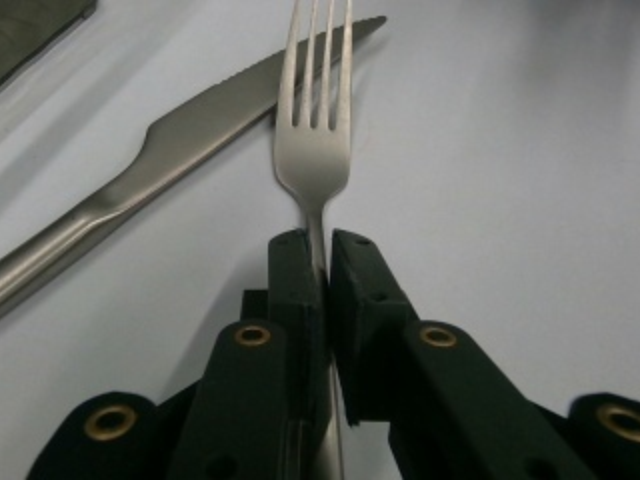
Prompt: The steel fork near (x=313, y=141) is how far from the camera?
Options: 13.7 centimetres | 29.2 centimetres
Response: 13.7 centimetres

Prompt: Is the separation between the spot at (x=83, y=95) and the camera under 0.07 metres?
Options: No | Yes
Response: No

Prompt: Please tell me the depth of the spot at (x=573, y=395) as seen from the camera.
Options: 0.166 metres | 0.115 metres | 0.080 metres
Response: 0.115 metres

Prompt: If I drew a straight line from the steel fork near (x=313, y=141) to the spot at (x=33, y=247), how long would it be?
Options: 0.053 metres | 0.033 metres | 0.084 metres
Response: 0.084 metres

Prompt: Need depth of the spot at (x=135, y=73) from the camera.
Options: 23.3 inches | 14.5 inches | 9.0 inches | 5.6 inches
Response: 5.6 inches

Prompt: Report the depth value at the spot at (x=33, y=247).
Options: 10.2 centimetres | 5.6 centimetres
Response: 10.2 centimetres

